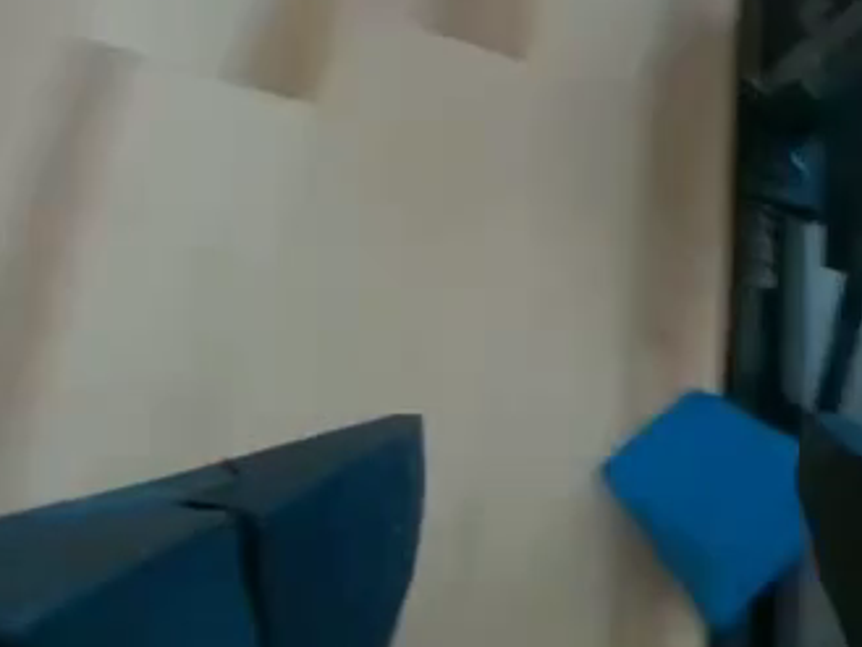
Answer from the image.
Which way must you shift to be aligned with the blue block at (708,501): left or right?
Right
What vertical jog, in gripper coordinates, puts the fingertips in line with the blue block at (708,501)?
Down: 1.5 inches
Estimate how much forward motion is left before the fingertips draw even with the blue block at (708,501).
2.0 inches
